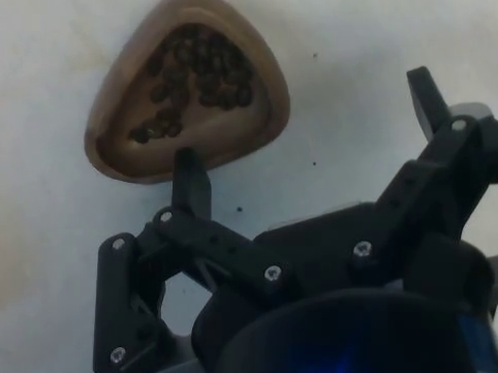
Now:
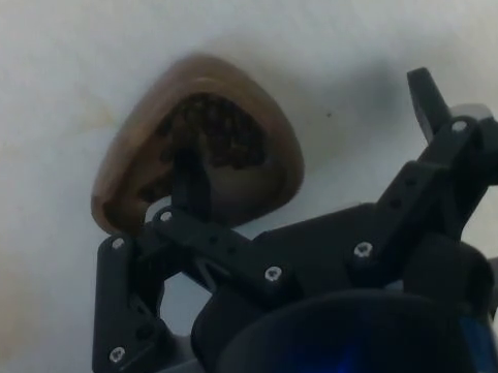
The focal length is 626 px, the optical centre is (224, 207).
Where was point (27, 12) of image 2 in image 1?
out of view
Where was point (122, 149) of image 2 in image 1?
[113, 82]
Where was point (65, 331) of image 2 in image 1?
[58, 278]
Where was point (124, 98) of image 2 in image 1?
[116, 36]
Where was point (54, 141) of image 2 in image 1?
[47, 79]
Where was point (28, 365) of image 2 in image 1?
[22, 314]
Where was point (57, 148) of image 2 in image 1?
[50, 87]
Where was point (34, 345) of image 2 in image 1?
[28, 293]
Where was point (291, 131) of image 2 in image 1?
[278, 66]
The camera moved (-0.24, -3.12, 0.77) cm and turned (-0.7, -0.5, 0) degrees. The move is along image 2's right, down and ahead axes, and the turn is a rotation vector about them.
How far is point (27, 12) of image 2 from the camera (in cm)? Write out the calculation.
Same point in image 1: out of view, so can't triangulate
Estimated depth ≈ 24.1 cm
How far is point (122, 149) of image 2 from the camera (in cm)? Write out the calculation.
Same point in image 1: (113, 82)
Lens distortion: small
Corrected for the turn = (113, 82) rotated by (0.7, 0.5, 0) degrees = (118, 74)
Disparity in y = 74 − 149 = -75 px
Pixels from centre = 74 − 207 = -133 px
Depth = (focal length × move down − pixels from centre × move ahead) / disparity = (626 × (-3.12) − (-133) × 0.77) / (-75) = (-1953.12 − (-102.41)) / (-75) = -1850.71 / (-75) = 24.7 cm
